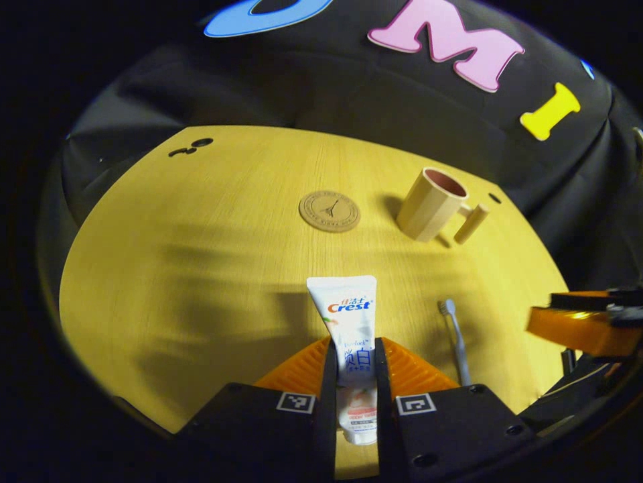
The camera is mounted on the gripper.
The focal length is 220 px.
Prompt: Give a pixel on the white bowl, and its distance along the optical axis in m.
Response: I don't see a white bowl.

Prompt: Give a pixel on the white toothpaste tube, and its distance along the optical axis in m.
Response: x=349, y=308, 0.109m

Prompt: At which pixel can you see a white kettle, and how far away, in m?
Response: The camera can't see the white kettle from here.

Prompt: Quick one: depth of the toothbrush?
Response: Approximately 0.206m.

